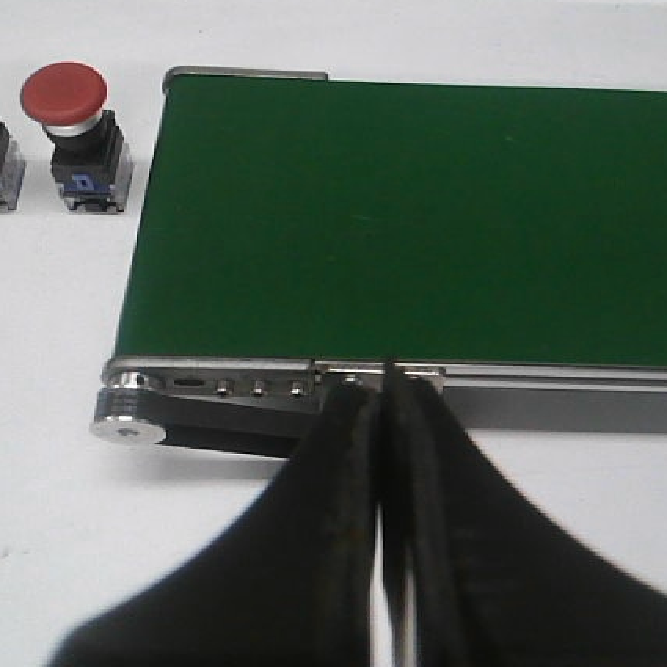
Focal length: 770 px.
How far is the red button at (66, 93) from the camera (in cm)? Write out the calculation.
Real span ~ 3.7 cm
Edge pixels: (22, 93), (105, 93)
Span in the image = 105 - 22 = 83 px
Depth = focal length * real span / span in the image = 770 * 3.7 / 83 = 34.3 cm
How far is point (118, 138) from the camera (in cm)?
40.5
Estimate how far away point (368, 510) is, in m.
0.082
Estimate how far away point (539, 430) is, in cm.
36.5
